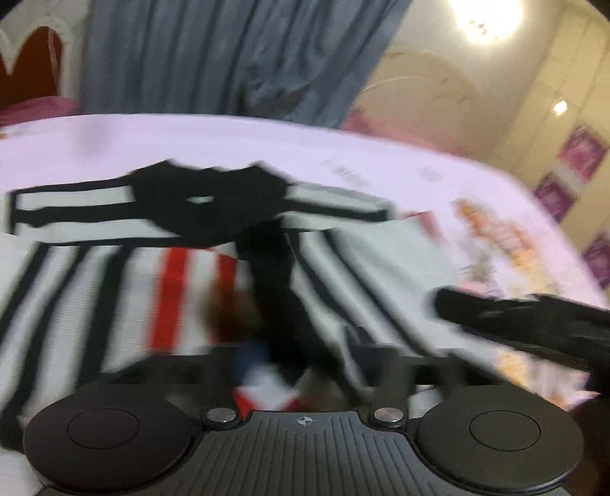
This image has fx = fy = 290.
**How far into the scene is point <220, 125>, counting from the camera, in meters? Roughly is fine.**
Approximately 0.32 meters.

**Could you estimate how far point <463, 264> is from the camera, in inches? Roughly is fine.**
Approximately 12 inches.

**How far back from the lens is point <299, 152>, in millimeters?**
Approximately 334 millimeters.

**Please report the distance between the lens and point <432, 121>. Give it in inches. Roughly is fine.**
Approximately 66 inches.

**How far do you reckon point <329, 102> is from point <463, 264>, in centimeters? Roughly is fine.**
Approximately 127 centimeters.

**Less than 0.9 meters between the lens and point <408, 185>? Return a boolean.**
True

